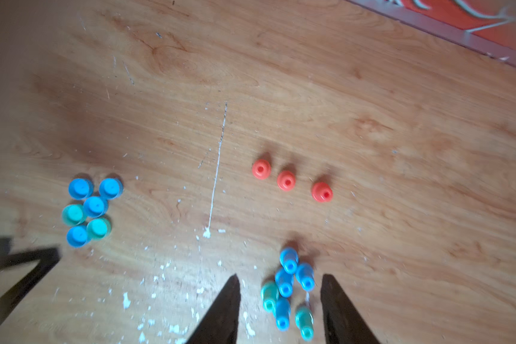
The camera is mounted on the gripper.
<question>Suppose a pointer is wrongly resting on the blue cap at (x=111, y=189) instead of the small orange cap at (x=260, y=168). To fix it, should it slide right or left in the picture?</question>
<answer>right</answer>
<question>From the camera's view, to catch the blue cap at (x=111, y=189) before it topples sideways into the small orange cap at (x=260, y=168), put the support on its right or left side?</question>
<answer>right</answer>
